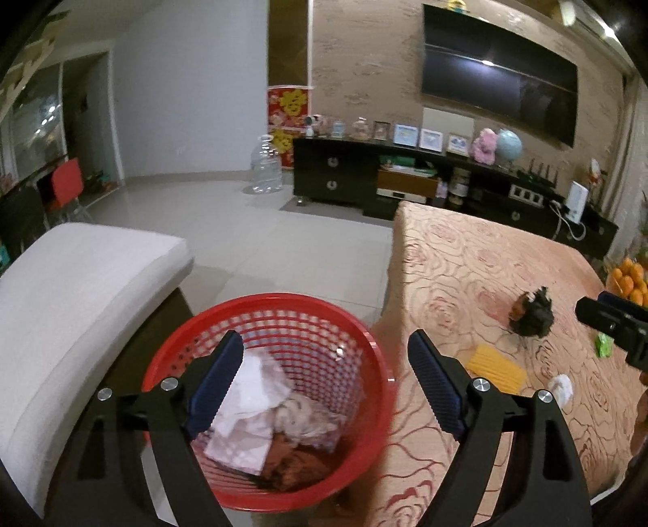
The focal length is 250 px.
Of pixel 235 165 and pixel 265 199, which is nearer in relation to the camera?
pixel 265 199

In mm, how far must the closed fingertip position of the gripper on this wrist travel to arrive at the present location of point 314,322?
127

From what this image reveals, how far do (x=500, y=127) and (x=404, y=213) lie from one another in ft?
4.803

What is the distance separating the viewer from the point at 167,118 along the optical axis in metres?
1.829

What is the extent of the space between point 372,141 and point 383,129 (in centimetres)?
9.9

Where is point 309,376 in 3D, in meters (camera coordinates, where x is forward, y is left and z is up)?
(0.289, 0.018, -0.131)

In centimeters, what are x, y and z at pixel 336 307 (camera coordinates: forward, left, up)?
(24.1, -1.2, -3.6)

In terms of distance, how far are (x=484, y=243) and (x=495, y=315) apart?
0.242 meters

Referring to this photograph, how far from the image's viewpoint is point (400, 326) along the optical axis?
308mm

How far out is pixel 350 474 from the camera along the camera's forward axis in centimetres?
11.1

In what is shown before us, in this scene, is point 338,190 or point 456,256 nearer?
point 456,256

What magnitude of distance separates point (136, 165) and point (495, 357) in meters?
3.544

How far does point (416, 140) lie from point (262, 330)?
4.402ft

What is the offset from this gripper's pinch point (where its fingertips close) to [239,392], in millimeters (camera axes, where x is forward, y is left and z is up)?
(87, 84, -86)

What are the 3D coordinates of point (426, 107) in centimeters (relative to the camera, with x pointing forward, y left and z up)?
(132.2, -68.6, 109.3)

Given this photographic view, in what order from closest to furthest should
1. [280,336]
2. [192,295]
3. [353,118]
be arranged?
1. [280,336]
2. [192,295]
3. [353,118]

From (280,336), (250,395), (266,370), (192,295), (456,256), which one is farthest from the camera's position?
(192,295)

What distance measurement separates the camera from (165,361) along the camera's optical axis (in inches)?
7.38

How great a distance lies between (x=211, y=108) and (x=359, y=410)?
7.807 feet

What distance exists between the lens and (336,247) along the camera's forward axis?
3.964 feet

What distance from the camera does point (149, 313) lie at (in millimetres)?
371

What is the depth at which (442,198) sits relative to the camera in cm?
146.5

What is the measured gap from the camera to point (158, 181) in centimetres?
226.6

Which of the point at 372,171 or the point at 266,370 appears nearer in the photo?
the point at 266,370

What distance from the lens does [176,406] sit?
0.061 meters

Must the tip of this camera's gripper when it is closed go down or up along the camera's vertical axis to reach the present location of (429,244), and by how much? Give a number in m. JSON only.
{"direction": "up", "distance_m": 0.086}

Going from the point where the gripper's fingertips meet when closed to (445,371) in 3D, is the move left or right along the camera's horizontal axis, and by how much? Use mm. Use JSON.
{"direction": "right", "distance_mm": 44}
